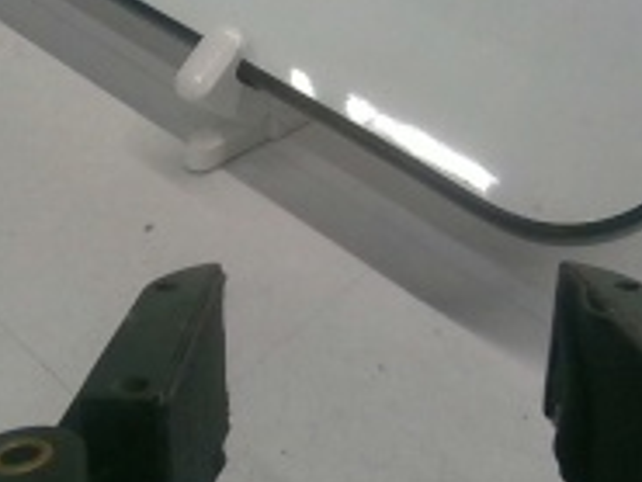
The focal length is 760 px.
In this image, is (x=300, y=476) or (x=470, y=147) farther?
(x=470, y=147)

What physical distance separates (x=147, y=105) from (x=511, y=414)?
144mm

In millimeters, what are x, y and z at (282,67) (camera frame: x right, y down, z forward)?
(-10, -44, 195)

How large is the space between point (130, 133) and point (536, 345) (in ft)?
0.427

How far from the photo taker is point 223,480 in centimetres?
14.9

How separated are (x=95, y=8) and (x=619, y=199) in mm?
199

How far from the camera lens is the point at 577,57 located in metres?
0.168

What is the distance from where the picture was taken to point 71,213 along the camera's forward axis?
0.654ft

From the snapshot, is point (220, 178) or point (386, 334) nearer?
point (386, 334)

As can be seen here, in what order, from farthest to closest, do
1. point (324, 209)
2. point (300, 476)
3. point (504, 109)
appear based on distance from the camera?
point (324, 209) → point (504, 109) → point (300, 476)

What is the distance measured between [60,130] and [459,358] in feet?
0.438

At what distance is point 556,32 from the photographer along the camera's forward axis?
0.171m

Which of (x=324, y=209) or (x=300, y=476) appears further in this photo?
(x=324, y=209)

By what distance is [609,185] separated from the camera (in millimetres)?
161

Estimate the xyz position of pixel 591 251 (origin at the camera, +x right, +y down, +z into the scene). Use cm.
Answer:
(7.4, 0.3, 20.6)

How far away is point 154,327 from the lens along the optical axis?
0.276 feet

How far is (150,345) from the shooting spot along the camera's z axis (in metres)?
0.081

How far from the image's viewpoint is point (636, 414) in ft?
0.262

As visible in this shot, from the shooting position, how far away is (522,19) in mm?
175

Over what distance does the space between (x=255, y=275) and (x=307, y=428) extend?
0.149 ft

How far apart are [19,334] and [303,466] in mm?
72

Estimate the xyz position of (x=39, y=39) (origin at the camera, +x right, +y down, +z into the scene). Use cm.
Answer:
(-9.5, -6.8, 25.8)

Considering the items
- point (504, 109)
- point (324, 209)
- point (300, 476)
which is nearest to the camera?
point (300, 476)
